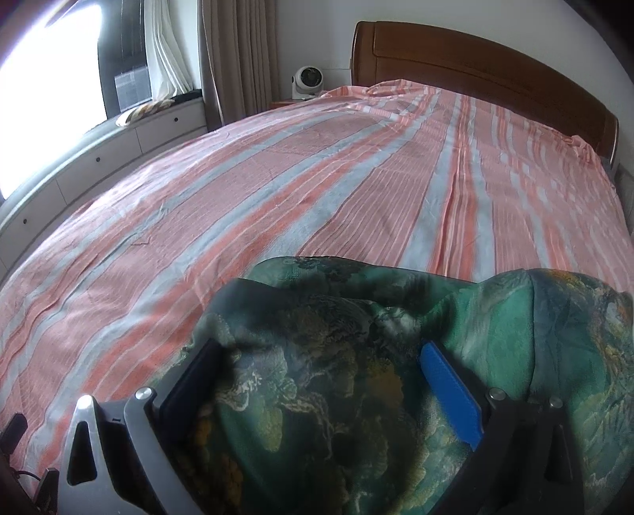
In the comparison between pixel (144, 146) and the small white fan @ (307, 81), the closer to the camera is pixel (144, 146).
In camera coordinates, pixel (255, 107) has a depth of 157 centimeters.
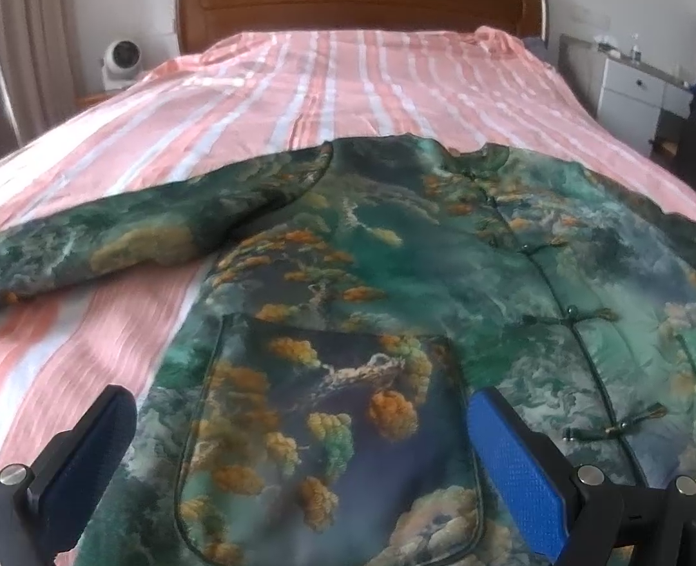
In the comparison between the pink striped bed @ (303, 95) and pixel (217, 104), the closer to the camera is pixel (217, 104).
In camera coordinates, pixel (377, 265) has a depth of 30 centimeters.
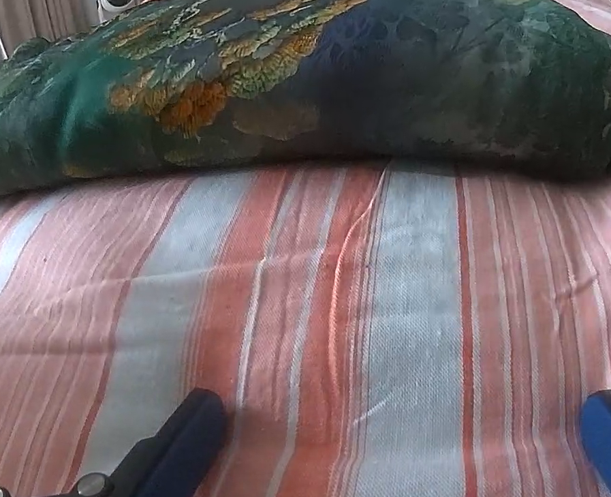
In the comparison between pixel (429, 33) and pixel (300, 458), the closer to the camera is pixel (300, 458).
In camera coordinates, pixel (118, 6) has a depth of 179 centimeters.
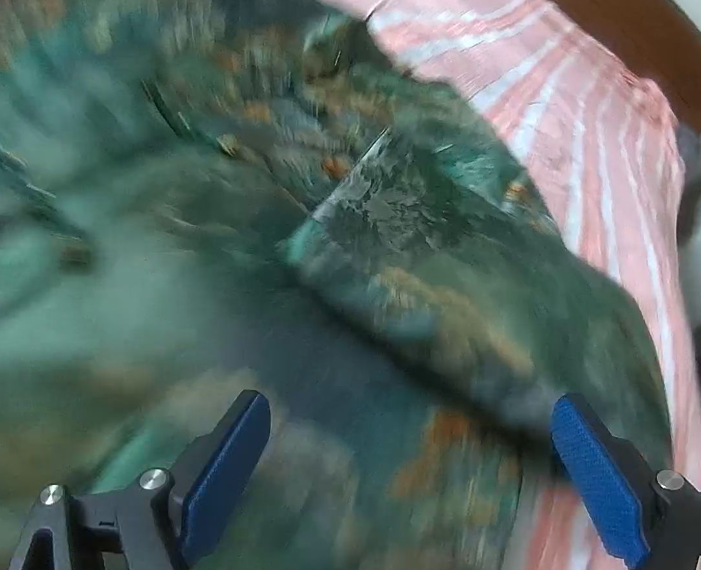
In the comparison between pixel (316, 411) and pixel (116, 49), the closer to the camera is pixel (316, 411).
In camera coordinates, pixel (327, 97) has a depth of 27 centimeters.
